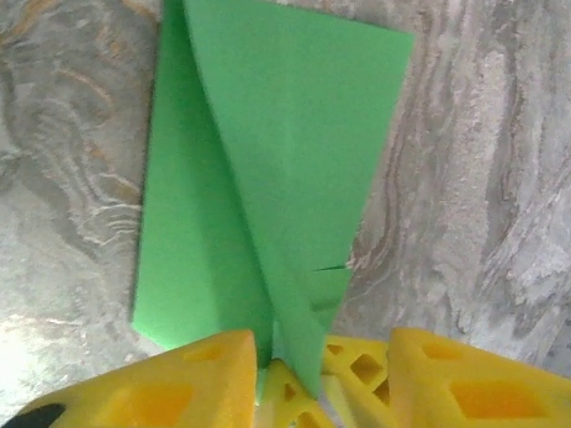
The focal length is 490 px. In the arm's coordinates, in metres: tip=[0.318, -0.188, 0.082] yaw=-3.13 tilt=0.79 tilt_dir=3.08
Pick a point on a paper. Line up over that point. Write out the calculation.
Paper: at (283, 123)
Going straight down, the gripper lands at: (149, 217)
Error right in the picture: about 0.049 m
Error up in the picture: about 0.013 m
Picture right, in the arm's axes = (cos(yaw), sin(yaw)) = (cos(-3.13), sin(-3.13)) = (-1.000, -0.012)
Picture up, in the arm's axes = (-sin(yaw), cos(yaw)) = (0.012, -1.000)
Move = error right * picture right + error up * picture up = 0.049 * (-1.000, -0.012) + 0.013 * (0.012, -1.000) = (-0.049, -0.014) m
Target = tip + move = (0.318, -0.188) + (-0.049, -0.014) = (0.269, -0.202) m
Distance to move = sqrt((-0.049)^2 + (-0.014)^2) = 0.051 m
Lined up to begin with (within 0.02 m)? 0.051 >= 0.02, so no
